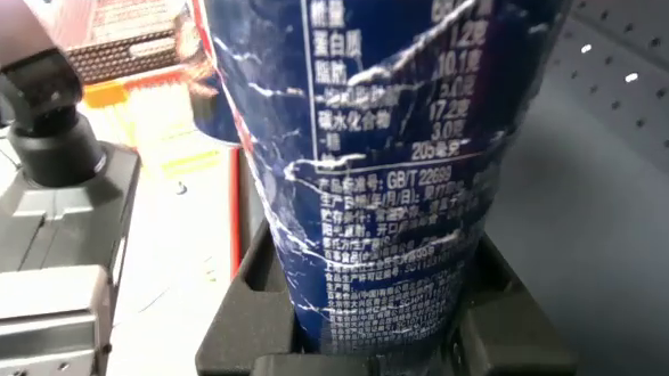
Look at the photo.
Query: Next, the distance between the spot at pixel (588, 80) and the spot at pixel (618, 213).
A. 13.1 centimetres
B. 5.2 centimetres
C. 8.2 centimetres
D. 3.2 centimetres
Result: A.
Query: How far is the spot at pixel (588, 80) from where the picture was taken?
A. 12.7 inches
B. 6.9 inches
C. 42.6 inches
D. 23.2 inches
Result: A.
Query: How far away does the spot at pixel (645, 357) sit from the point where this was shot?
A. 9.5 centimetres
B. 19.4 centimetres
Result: B.
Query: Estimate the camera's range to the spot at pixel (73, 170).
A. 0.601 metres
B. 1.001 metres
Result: A.
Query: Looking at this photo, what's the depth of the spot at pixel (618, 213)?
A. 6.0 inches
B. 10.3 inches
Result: B.
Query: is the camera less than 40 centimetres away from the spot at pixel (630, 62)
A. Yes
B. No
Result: A.
